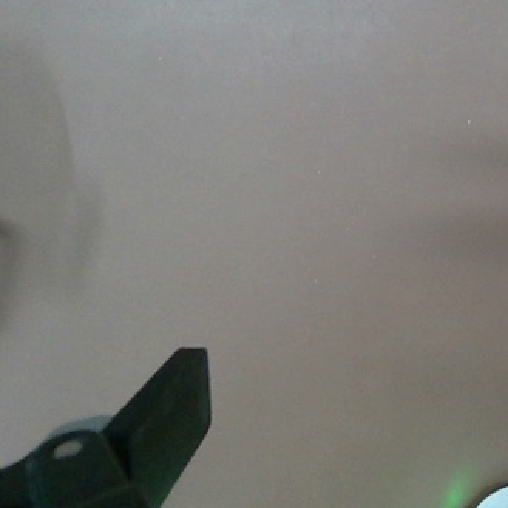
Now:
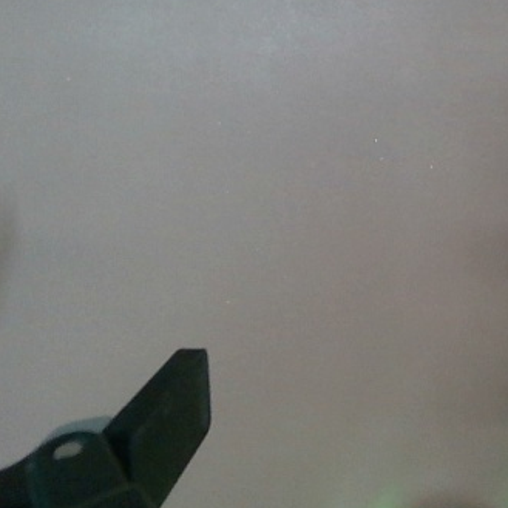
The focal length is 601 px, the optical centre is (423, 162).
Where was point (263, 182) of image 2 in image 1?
[355, 163]
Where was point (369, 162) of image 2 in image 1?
[461, 144]
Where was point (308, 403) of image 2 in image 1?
[392, 379]
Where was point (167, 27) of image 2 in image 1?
[262, 7]
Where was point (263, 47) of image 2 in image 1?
[358, 28]
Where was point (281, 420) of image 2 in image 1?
[366, 396]
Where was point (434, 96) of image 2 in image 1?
out of view
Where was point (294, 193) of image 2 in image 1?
[385, 174]
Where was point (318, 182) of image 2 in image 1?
[410, 163]
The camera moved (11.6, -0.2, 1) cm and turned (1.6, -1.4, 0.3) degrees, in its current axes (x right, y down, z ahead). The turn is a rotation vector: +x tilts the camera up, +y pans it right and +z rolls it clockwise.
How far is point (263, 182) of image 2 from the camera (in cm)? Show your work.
Same point in image 1: (355, 163)
Lens distortion: small
With the camera's turn undone = (355, 163) rotated by (-1.6, 1.4, -0.3) degrees = (370, 180)
Parallax in x = 370 - 263 = 107 px
Pixels from centre = 370 - 423 = -53 px
Depth = (focal length · move right - pixels from centre · move ahead) / parallax = (601 · 11.6 - (-53) · 1) / 107 = (6971.6 - (-53)) / 107 = 7024.6 / 107 = 65.7 cm
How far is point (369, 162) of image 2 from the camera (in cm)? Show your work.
Same point in image 1: (461, 144)
Lens distortion: small
With the camera's turn undone = (461, 144) rotated by (-1.6, 1.4, -0.3) degrees = (476, 161)
Parallax in x = 476 - 369 = 107 px
Pixels from centre = 476 - 423 = 53 px
Depth = (focal length · move right - pixels from centre · move ahead) / parallax = (601 · 11.6 - 53 · 1) / 107 = (6971.6 - 53) / 107 = 6918.6 / 107 = 64.7 cm
